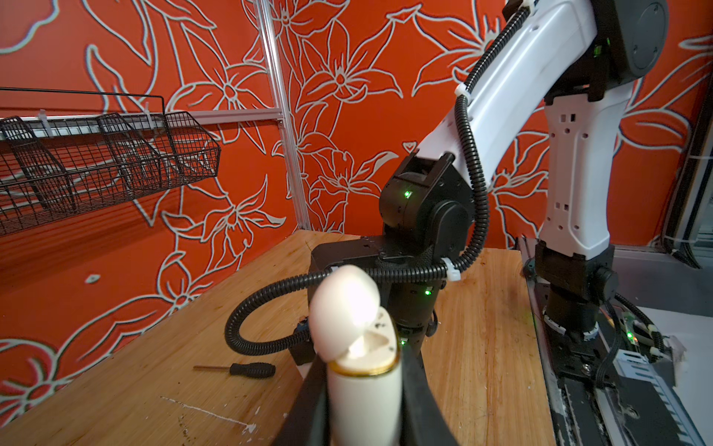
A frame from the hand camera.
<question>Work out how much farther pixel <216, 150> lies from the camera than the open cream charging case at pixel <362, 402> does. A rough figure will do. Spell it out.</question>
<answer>Seventeen inches.</answer>
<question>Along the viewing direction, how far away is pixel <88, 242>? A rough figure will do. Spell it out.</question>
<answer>Eighteen inches.</answer>
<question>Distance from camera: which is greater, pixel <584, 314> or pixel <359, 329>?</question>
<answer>Pixel <584, 314>.</answer>
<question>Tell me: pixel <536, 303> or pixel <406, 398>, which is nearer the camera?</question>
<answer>Pixel <406, 398>.</answer>
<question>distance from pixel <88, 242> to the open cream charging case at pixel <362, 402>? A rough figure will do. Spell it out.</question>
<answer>Twenty-six inches.</answer>
